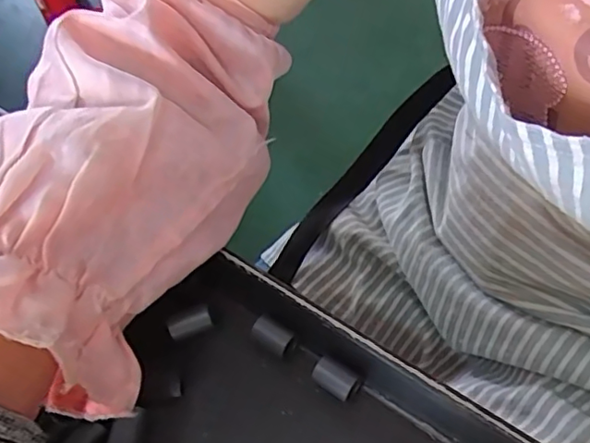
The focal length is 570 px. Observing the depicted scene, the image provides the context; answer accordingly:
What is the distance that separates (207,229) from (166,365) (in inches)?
2.55

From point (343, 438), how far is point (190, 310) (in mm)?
92

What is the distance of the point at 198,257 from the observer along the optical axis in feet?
0.869

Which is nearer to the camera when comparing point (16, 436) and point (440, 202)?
point (16, 436)

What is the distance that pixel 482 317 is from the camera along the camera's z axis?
36.9 centimetres

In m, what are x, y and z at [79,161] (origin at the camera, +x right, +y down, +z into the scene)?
(-0.079, -0.022, 0.230)

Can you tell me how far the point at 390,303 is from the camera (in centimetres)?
44.3

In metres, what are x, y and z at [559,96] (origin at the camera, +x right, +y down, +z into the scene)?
(0.102, -0.048, 0.210)

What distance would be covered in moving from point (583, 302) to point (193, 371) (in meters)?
0.239

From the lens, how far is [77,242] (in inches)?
8.98

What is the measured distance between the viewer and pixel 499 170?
34.7 centimetres

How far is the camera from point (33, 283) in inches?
8.34

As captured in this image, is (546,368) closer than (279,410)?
No

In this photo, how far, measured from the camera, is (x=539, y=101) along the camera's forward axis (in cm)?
22.1

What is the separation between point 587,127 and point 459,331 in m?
0.216

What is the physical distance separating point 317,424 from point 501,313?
0.551 feet

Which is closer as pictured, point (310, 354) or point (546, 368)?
point (310, 354)

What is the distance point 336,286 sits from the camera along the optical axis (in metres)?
0.458

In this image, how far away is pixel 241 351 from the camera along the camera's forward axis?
277 mm

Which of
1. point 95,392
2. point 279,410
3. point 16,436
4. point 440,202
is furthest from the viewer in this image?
point 440,202

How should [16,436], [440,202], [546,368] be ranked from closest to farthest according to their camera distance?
[16,436]
[546,368]
[440,202]

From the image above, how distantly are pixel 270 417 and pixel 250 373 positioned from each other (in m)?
0.023

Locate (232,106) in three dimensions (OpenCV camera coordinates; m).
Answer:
(-0.030, -0.057, 0.292)
